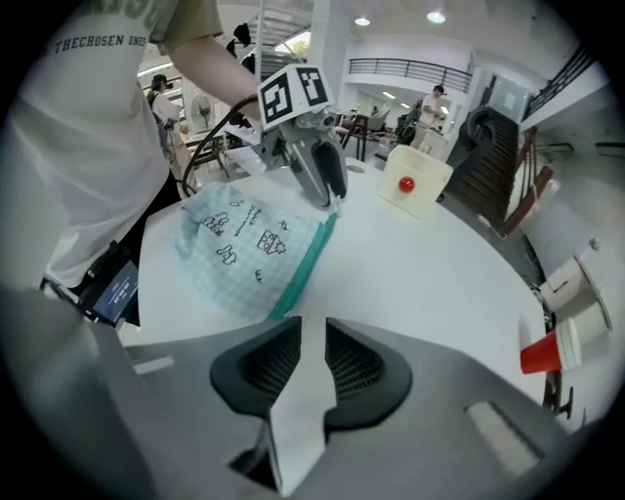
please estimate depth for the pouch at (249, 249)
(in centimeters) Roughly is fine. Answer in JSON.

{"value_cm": 14}

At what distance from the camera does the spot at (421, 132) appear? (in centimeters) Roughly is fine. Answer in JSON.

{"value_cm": 226}

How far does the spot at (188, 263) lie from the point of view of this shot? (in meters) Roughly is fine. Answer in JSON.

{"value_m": 0.12}

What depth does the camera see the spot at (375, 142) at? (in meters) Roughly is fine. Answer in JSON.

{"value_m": 3.52}

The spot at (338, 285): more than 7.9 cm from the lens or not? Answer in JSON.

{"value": true}

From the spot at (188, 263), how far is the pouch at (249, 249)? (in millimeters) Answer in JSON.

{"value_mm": 65}

